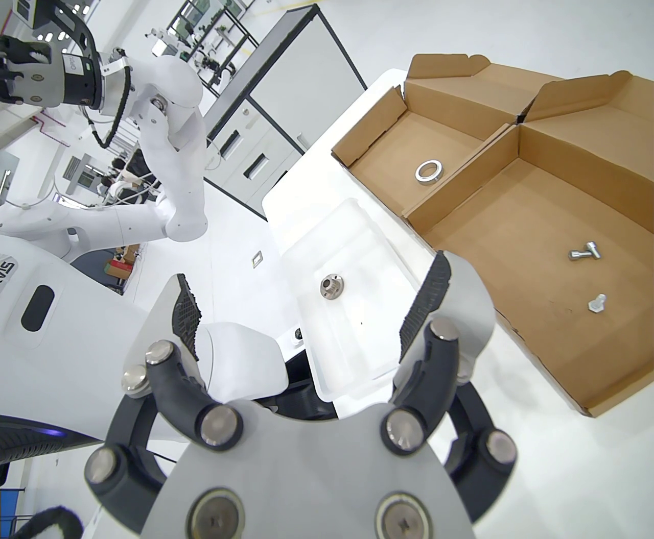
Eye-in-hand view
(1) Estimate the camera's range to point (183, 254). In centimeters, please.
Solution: Roughly 383 centimeters from the viewpoint.
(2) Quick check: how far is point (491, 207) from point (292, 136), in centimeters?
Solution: They're about 89 centimeters apart.
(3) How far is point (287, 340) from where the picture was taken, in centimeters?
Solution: That's 100 centimeters.
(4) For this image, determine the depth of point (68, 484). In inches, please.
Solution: Close to 102 inches.
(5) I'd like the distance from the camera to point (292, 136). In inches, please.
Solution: The camera is 41 inches from point (292, 136).
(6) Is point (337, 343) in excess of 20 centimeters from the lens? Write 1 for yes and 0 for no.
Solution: 1
